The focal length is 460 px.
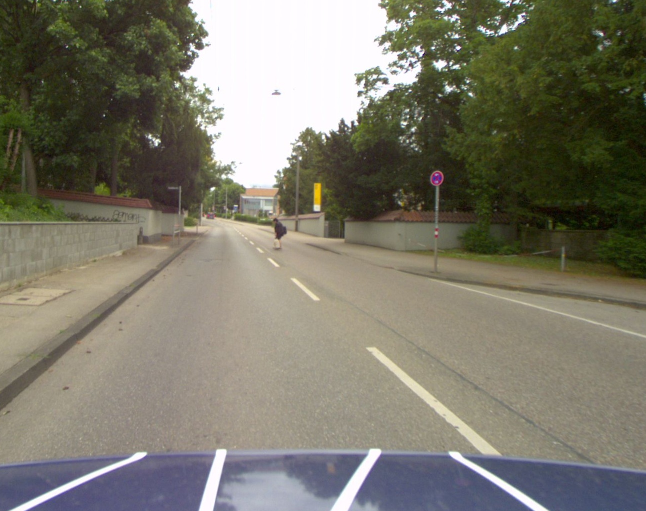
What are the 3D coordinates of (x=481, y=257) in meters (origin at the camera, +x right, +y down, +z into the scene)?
(6.65, -0.02, 22.57)

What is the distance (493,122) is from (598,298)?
543 centimetres

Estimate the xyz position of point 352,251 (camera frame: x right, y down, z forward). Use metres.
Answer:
(1.12, -0.23, 23.49)

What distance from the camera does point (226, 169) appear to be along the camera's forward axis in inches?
1437

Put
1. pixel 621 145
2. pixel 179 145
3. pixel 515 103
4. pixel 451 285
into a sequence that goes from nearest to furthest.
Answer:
pixel 451 285 < pixel 515 103 < pixel 621 145 < pixel 179 145

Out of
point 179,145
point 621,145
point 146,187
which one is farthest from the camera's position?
point 179,145

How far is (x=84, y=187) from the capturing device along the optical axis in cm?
2299

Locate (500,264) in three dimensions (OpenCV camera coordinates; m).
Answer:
(6.18, 0.25, 18.80)

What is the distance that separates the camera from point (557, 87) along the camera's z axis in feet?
48.7

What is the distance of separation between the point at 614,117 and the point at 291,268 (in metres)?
10.00

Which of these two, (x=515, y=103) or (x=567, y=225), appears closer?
(x=515, y=103)

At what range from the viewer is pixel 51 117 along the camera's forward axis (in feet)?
52.5

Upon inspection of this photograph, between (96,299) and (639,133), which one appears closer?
(96,299)

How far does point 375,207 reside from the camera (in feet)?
85.9

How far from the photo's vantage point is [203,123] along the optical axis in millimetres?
35376

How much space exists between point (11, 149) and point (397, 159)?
19042 millimetres

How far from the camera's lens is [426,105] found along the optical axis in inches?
934

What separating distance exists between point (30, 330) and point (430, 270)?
13.3 metres

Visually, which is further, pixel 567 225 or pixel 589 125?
pixel 567 225

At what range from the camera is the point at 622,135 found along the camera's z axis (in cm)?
1542

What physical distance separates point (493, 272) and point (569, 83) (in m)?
5.84

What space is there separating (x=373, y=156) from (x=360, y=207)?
3321 mm

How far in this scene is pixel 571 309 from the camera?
10.5 meters
